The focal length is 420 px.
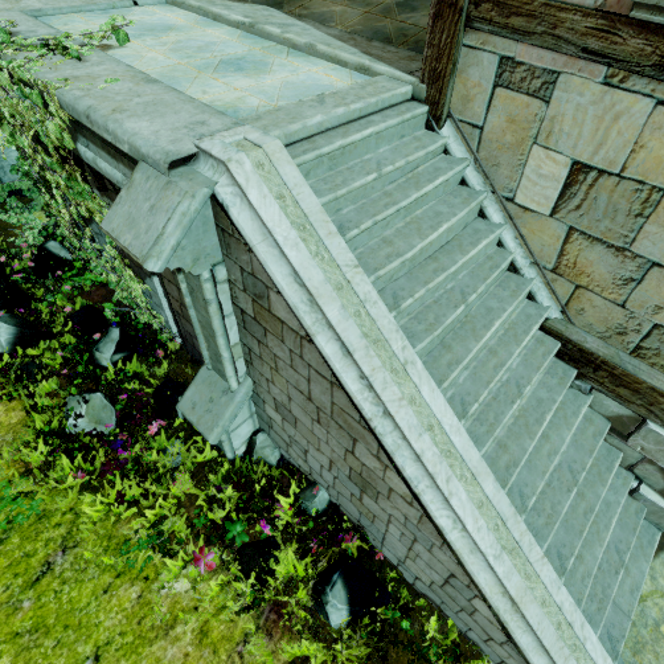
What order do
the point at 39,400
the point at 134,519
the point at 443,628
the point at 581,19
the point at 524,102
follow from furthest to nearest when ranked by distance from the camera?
1. the point at 39,400
2. the point at 134,519
3. the point at 443,628
4. the point at 524,102
5. the point at 581,19

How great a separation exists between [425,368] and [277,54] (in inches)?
162

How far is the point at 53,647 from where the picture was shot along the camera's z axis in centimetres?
432

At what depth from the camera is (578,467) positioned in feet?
13.9

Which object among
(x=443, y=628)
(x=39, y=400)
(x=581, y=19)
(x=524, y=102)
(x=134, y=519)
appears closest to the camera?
(x=581, y=19)

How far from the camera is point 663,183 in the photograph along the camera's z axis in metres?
3.18

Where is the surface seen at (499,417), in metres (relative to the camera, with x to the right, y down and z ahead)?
(1.57, 0.79, 3.87)

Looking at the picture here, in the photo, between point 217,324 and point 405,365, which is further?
point 217,324

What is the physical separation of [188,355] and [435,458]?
4.85 meters

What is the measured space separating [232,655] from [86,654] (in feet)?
4.34

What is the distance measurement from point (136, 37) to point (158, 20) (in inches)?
34.3

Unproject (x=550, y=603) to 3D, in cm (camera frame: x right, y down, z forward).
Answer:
(187, 230, 358)

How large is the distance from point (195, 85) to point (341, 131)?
5.24 feet

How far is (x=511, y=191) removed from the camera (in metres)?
4.16

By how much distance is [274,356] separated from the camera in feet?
12.6

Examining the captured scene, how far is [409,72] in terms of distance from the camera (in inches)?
169

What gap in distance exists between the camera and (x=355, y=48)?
480cm

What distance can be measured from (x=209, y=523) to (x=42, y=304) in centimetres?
453

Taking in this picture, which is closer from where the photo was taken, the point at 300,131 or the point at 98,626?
the point at 300,131

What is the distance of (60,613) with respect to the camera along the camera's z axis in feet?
14.7

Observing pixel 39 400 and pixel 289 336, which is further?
pixel 39 400

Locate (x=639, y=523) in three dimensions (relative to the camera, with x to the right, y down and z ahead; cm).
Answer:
(343, 212, 456)

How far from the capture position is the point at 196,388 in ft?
16.3
